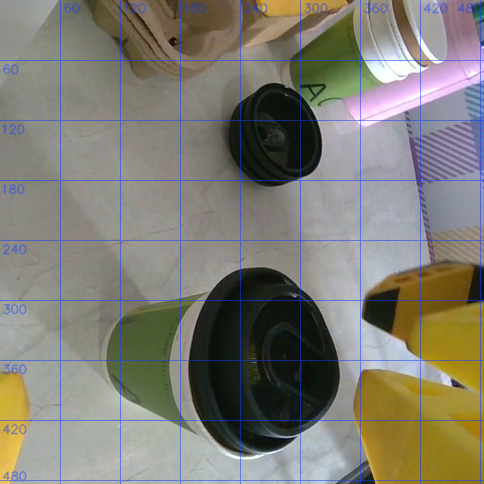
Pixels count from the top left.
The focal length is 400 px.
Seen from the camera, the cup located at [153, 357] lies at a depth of 20.2 centimetres.
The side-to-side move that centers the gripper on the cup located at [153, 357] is 1.7 centimetres left.
